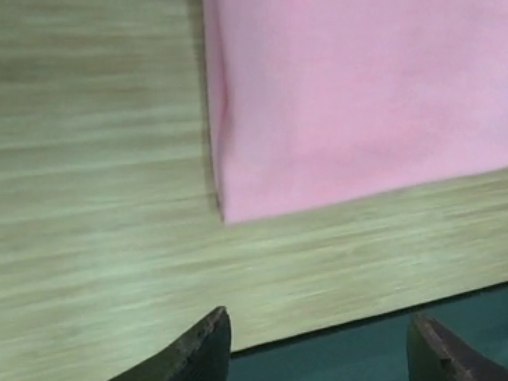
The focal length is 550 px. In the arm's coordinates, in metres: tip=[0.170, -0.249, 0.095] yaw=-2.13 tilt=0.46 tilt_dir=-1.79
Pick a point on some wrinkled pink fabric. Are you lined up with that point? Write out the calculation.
Wrinkled pink fabric: pixel (386, 54)
Going straight down, the gripper lands at: (235, 181)
Gap right in the image ≈ 0.060 m
Gap up in the image ≈ 0.039 m
Image right, in the arm's axes = (cos(yaw), sin(yaw)) = (cos(-2.13), sin(-2.13)) = (-0.531, -0.848)
Image up, in the arm's axes = (-sin(yaw), cos(yaw)) = (0.848, -0.531)
Move = gap right * image right + gap up * image up = 0.060 * (-0.531, -0.848) + 0.039 * (0.848, -0.531) = (0.001, -0.072) m
Goal = tip + move = (0.170, -0.249) + (0.001, -0.072) = (0.171, -0.321) m
Distance to move = sqrt(0.001^2 + (-0.072)^2) = 0.072 m
Lined up (within 0.02 m)? 0.072 >= 0.02, so no
